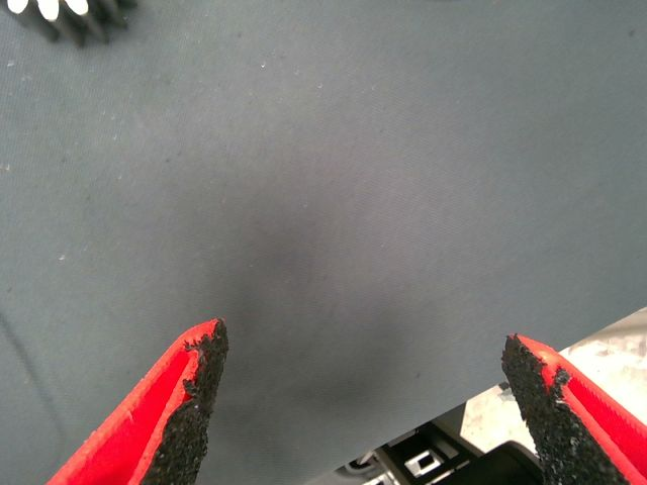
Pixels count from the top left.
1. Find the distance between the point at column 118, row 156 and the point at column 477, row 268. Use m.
0.163 metres.
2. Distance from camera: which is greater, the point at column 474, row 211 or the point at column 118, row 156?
The point at column 474, row 211.
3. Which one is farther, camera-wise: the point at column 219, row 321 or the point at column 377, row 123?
The point at column 377, row 123.
